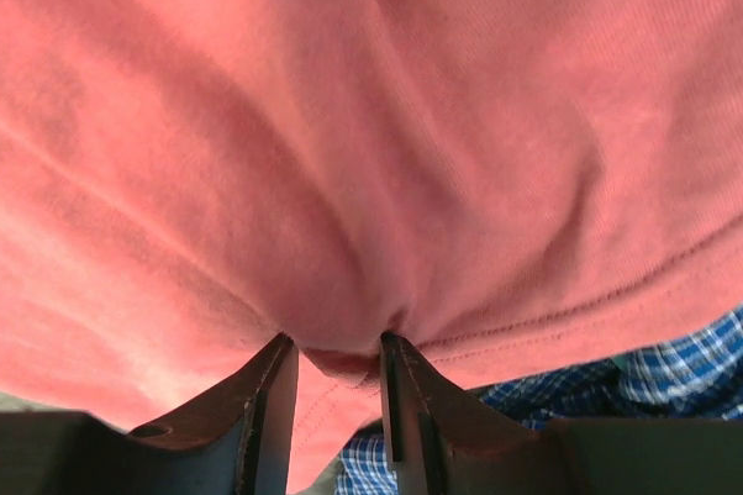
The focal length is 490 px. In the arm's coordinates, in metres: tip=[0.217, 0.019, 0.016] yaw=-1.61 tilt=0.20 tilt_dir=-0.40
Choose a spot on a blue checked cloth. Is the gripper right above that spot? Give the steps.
Blue checked cloth: pixel (686, 377)
Spot straight below the gripper: (340, 347)
Gap right in the image ~ 0.083 m
Gap up in the image ~ 0.018 m, after correcting for the viewing angle (in raw pixels, the point is below the landing spot)
Image right, in the arm's axes = (cos(yaw), sin(yaw)) = (cos(-1.61), sin(-1.61)) = (-0.039, -0.999)
Image up, in the arm's axes = (-sin(yaw), cos(yaw)) = (0.999, -0.039)
Move = gap right * image right + gap up * image up = 0.083 * (-0.039, -0.999) + 0.018 * (0.999, -0.039) = (0.015, -0.084) m
Goal = tip + move = (0.217, 0.019) + (0.015, -0.084) = (0.232, -0.065) m
Distance to move = sqrt(0.015**2 + (-0.084)**2) = 0.085 m
Lined up (within 0.02 m)? 0.085 >= 0.02, so no
